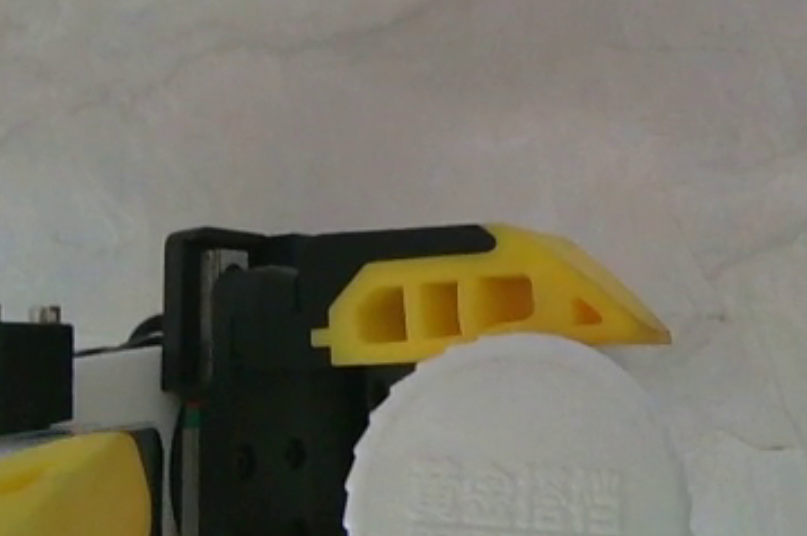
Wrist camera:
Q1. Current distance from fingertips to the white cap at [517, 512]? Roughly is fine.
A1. Approximately 1 centimeter.

